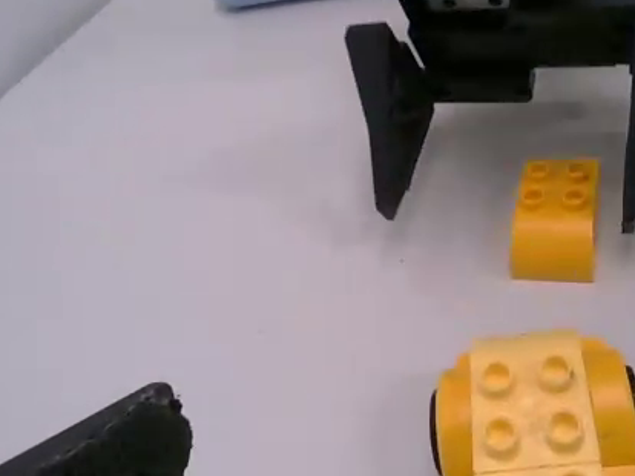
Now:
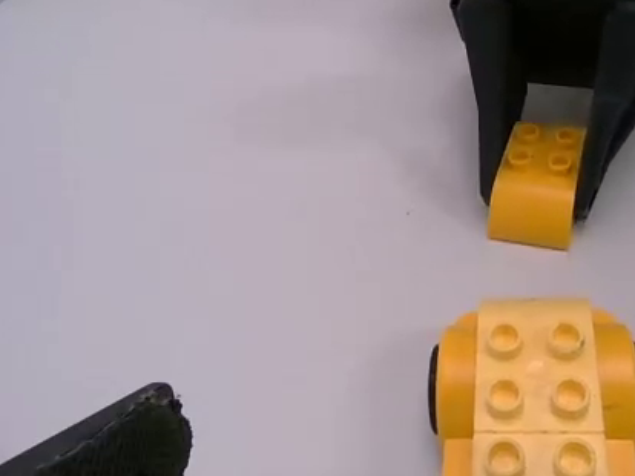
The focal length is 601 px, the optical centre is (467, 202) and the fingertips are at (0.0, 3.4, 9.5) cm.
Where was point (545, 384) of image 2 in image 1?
[539, 419]
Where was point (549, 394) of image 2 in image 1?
[544, 429]
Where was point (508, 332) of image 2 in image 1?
[499, 370]
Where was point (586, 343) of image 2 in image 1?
[575, 374]
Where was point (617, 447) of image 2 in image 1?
[619, 474]
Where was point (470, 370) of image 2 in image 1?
[466, 412]
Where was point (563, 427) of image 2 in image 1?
[560, 460]
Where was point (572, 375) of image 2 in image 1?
[565, 407]
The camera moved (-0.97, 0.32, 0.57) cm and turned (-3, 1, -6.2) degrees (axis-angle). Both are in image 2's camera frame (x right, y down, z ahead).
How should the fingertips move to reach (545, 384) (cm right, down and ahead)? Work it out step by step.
Same point in image 1: (539, 419)
Lens distortion: small
Without the rotation = (539, 419) rotated by (3, -1, 6.2) degrees = (506, 390)
Shift in x = 506 - 545 = -39 px
Pixels from centre = 506 - 467 = 39 px
Depth = (focal length * move right - pixels from centre * move ahead) / shift = (601 * (-0.97) - 39 * 0.57) / (-39) = (-582.97 - 22.23) / (-39) = -605.2 / (-39) = 15.5 cm
Right of the camera = (x - centre x) * depth / focal length = (545 - 467) * 15.5 / 601 = 2.0 cm
Down from the camera = (y - centre y) * depth / focal length = (384 - 202) * 15.5 / 601 = 4.7 cm
Offset = (right, down, depth) - fingertips = (2.0, 4.7, 15.5) - (0.0, 3.4, 9.5) = (2.0, 1.3, 6.0) cm
Between the fingers? no
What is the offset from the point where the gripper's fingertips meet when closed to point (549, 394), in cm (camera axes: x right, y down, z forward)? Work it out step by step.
Same point in image 1: (544, 429)
Lens distortion: small
Without the rotation = (544, 429) rotated by (3, -1, 6.2) degrees = (509, 400)
Shift in x = 509 - 549 = -40 px
Pixels from centre = 509 - 467 = 42 px
Depth = (focal length * move right - pixels from centre * move ahead) / shift = (601 * (-0.97) - 42 * 0.57) / (-40) = (-582.97 - 23.94) / (-40) = -606.91 / (-40) = 15.2 cm
Right of the camera = (x - centre x) * depth / focal length = (549 - 467) * 15.2 / 601 = 2.1 cm
Down from the camera = (y - centre y) * depth / focal length = (394 - 202) * 15.2 / 601 = 4.9 cm
Offset = (right, down, depth) - fingertips = (2.1, 4.9, 15.2) - (0.0, 3.4, 9.5) = (2.1, 1.5, 5.7) cm
Between the fingers? no
